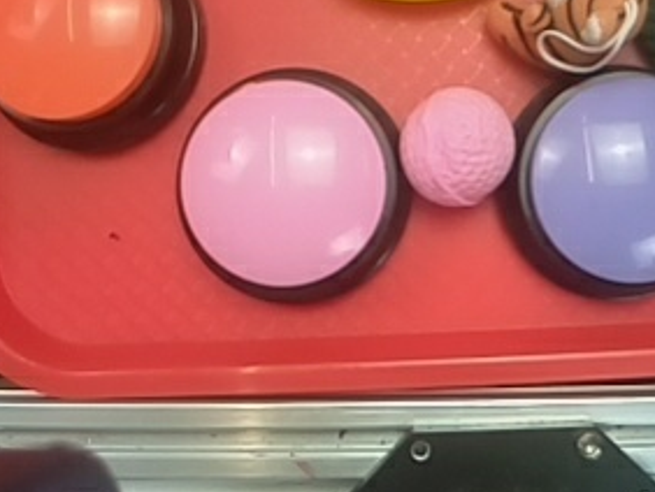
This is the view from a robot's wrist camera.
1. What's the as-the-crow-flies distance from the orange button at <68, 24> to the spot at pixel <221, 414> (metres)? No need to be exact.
approx. 0.15 metres
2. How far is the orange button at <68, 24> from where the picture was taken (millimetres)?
approx. 267 millimetres
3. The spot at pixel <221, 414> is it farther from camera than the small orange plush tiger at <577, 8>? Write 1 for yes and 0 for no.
1
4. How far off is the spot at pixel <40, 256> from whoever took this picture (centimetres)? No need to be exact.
approx. 31 centimetres
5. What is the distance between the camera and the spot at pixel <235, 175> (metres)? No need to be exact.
approx. 0.26 metres
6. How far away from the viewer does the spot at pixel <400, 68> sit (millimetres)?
approx. 286 millimetres
